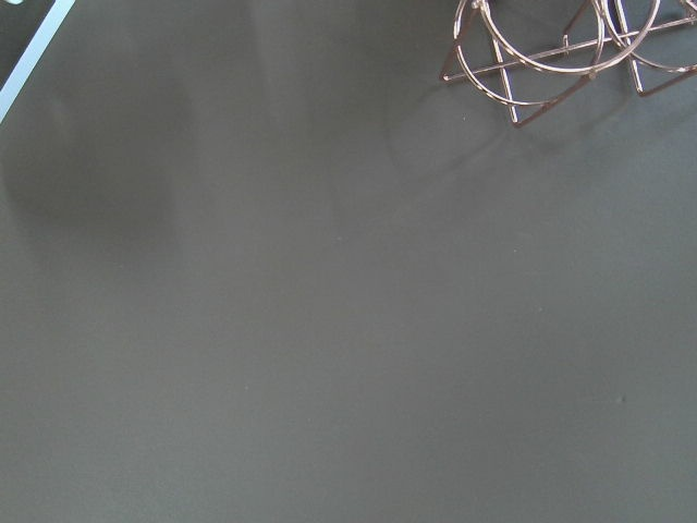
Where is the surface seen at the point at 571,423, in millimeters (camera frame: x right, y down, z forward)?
(160, 114, 365)

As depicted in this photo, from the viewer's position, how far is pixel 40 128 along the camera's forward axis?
1.183 ft

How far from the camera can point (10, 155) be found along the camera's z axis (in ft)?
1.186

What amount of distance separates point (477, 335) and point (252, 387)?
0.166m

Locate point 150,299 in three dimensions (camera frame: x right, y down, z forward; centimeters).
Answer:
(-14.2, 2.5, 36.4)

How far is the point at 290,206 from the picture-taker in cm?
36.1

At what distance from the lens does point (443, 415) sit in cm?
36.5

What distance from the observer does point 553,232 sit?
0.360 m

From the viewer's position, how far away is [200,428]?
0.368m

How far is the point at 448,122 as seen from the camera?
0.358 m

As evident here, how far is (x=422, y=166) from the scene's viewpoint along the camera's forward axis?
0.359 meters

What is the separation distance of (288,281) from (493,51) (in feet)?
0.713

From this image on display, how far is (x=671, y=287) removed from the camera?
0.360m

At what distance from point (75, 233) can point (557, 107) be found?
35.4cm

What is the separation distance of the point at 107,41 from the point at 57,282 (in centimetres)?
17.5

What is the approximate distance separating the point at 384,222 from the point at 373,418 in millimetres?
142

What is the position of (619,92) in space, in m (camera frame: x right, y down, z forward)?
(0.191, -0.122, 0.356)

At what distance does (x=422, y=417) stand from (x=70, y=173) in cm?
30.7
